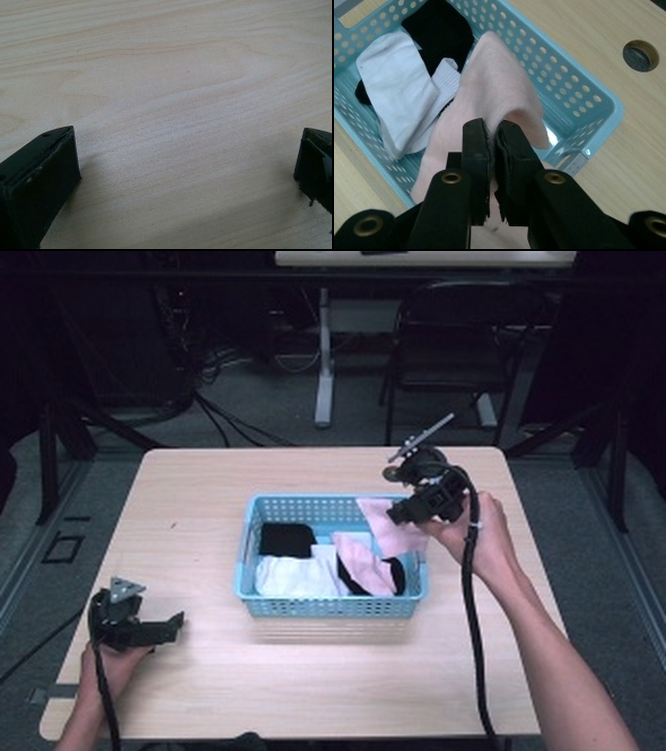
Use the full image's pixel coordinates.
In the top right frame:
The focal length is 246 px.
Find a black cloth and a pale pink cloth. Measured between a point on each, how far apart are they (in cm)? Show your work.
Black cloth: at (441, 27), depth ≈ 34.0 cm
Pale pink cloth: at (493, 96), depth ≈ 11.2 cm
Gap across the image ≈ 13.0 cm
Depth gap = 34.0 − 11.2 = 22.8 cm
Distance = √(gap across the image² + depth gap²) = √(13.0² + 22.8²) = 26.2 cm
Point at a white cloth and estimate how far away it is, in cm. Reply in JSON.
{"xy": [398, 85], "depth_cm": 30.2}
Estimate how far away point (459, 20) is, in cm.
33.7
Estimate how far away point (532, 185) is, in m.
0.074
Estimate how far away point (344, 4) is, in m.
0.270
